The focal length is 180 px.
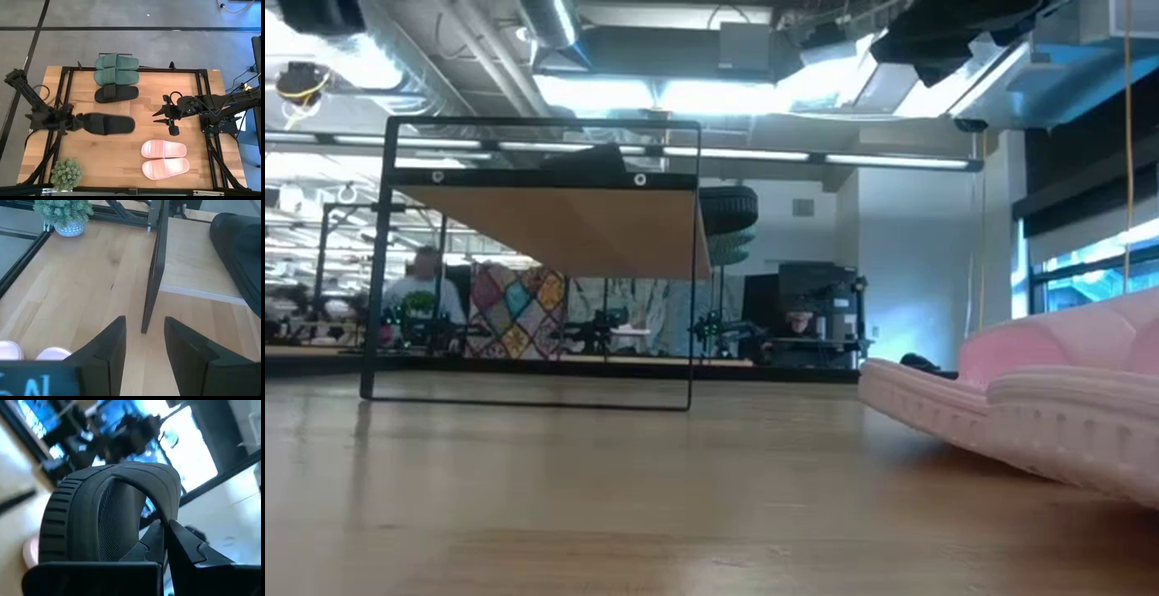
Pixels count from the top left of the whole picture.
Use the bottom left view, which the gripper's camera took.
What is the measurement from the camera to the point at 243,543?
289.2 cm

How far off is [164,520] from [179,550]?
3.0cm

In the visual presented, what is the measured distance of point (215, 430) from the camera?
2.999 m

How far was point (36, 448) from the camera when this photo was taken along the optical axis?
723mm

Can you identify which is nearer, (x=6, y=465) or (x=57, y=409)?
(x=6, y=465)

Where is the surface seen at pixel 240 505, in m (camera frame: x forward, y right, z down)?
(2.862, 1.897, 0.126)

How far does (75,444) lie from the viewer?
0.976 metres

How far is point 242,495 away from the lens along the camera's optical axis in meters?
2.854

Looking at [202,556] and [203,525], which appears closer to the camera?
[202,556]

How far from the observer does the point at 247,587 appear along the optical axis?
3.4 cm

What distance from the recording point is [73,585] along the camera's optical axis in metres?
0.037

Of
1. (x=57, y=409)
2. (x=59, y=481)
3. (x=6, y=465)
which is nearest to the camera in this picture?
(x=6, y=465)

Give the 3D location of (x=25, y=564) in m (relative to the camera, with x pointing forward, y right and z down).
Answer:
(0.406, -0.230, 0.148)

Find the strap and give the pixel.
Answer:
[152, 476]

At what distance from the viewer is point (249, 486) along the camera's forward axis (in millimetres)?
2832

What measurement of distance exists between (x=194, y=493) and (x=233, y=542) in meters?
2.809

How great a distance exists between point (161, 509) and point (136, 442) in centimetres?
36.0

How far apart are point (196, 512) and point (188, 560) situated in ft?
10.268
